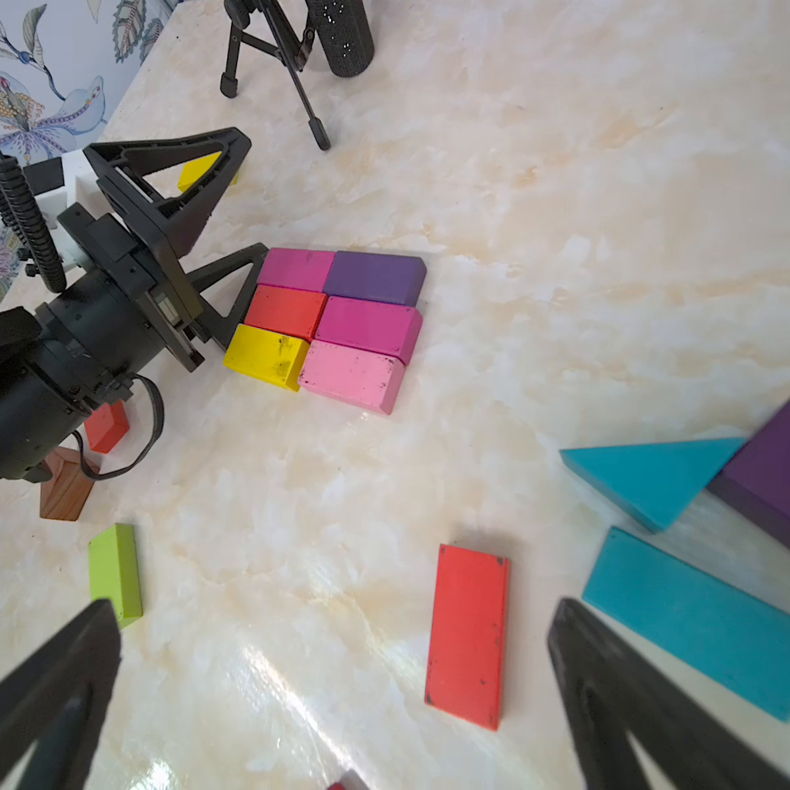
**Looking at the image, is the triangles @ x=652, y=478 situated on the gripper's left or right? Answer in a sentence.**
For alignment with the triangles @ x=652, y=478, the direction of travel is right.

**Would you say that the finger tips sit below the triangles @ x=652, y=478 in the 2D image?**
Yes.

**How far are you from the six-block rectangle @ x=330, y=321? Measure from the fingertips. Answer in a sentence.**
Measured from the fingertips, the six-block rectangle @ x=330, y=321 is 200 millimeters away.

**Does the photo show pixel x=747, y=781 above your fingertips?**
No.

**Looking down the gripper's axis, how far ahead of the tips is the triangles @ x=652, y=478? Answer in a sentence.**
Depth-wise, along the approach, the triangles @ x=652, y=478 lies in front of the fingers by 68 millimeters.

